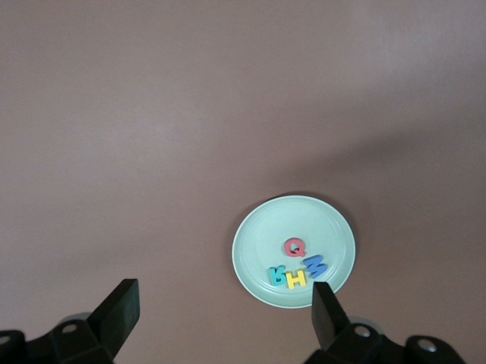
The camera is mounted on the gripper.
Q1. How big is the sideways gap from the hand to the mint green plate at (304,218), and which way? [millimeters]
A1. Right 109 millimetres

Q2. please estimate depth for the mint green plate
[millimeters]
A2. 489 millimetres

